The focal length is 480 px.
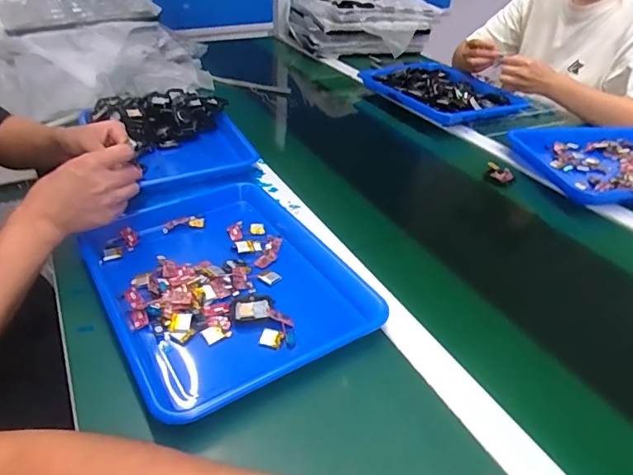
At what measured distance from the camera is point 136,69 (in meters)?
0.971

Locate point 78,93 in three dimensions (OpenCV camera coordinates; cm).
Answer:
(-44.3, -26.7, 88.9)

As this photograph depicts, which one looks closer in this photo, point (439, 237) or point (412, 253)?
point (412, 253)

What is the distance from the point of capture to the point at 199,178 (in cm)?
71.4

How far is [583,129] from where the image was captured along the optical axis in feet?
2.974

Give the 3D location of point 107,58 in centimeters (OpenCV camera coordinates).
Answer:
(-40.2, -34.4, 91.9)

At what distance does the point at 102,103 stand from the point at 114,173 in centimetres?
39.6

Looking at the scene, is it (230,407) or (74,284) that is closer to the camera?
(230,407)

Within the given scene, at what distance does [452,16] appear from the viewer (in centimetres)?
231.9

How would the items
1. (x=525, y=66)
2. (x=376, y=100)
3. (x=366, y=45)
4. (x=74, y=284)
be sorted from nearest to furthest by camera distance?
(x=74, y=284) < (x=525, y=66) < (x=376, y=100) < (x=366, y=45)

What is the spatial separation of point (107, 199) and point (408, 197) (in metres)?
0.933

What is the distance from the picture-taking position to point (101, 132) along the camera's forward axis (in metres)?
0.640

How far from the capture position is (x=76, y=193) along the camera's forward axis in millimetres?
521

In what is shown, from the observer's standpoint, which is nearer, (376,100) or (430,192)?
(376,100)

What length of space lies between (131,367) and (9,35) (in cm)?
74.3

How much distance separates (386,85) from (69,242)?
0.755 m

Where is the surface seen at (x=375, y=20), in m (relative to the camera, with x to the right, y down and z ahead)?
(0.154, -0.570, 1.257)

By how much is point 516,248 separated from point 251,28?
4.577 feet

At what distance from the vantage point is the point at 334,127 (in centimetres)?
139.1

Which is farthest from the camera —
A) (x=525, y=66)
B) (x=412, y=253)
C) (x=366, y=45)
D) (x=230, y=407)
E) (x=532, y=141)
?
(x=366, y=45)

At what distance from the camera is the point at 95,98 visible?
0.869 metres

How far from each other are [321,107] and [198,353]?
1.009 m

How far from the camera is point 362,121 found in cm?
135.5
